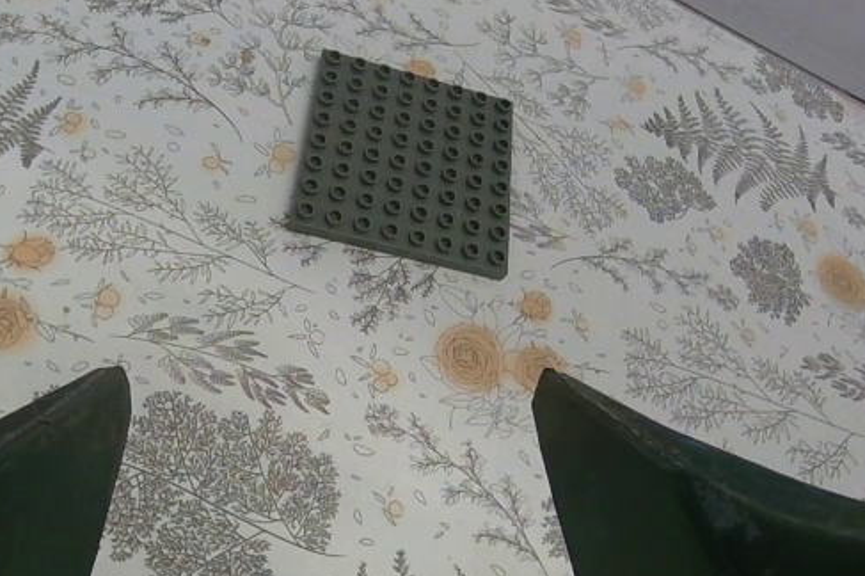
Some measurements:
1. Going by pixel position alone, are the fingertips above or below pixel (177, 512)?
above
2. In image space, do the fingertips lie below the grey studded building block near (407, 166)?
yes
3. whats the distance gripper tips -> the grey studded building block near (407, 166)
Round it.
28 centimetres
